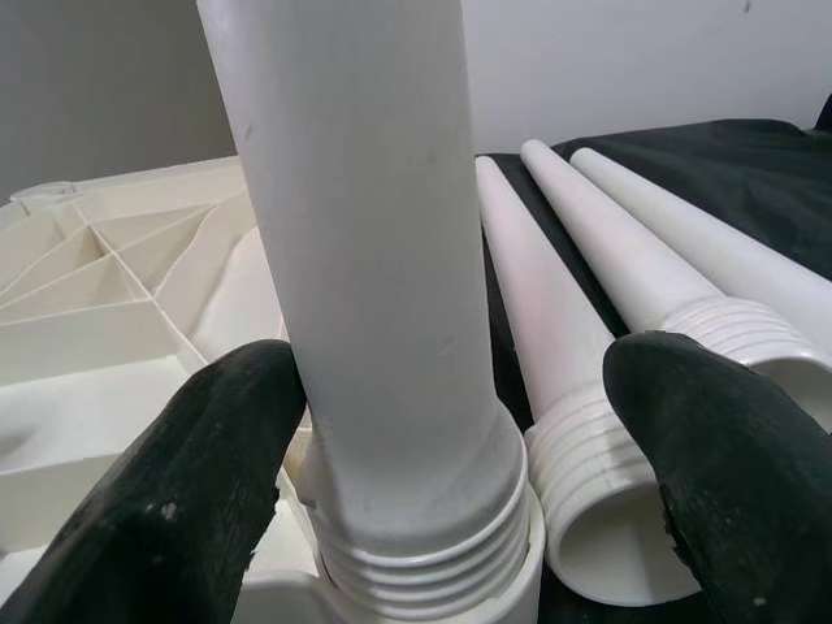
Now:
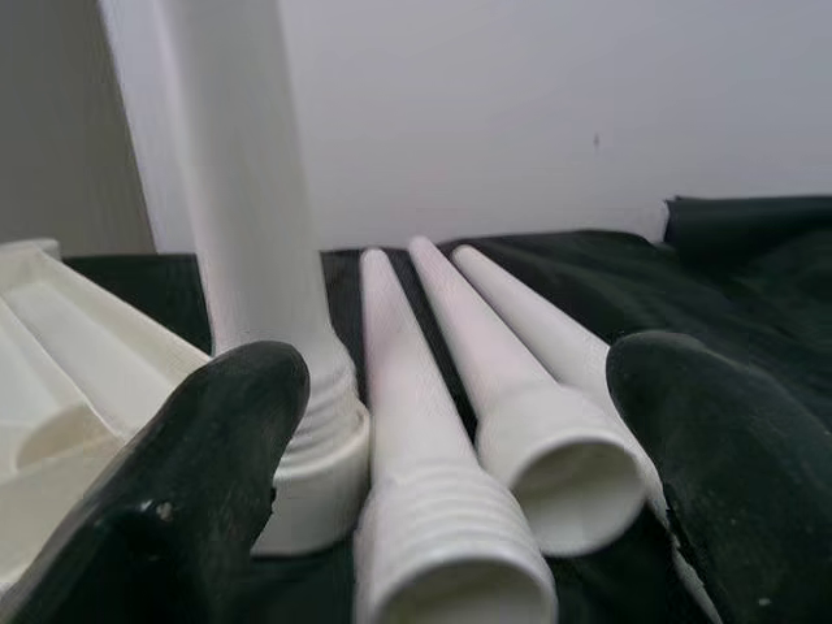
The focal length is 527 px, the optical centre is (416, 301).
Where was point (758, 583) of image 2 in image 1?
on the gripper
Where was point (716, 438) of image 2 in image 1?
on the gripper
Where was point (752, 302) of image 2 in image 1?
out of view
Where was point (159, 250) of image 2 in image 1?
hidden
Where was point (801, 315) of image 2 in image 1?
out of view
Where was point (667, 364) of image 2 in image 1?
on the gripper
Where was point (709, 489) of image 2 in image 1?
on the gripper
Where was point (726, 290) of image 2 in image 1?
out of view
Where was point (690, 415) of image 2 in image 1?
on the gripper
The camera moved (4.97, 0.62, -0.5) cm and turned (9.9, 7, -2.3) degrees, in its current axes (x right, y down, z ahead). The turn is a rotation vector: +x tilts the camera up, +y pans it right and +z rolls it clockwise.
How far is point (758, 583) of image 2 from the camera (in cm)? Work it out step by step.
Match in image 1: it moves with the camera, so can't triangulate
Depth: about 6.1 cm
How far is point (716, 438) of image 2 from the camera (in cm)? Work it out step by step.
Match in image 1: it moves with the camera, so can't triangulate
Depth: about 6.7 cm
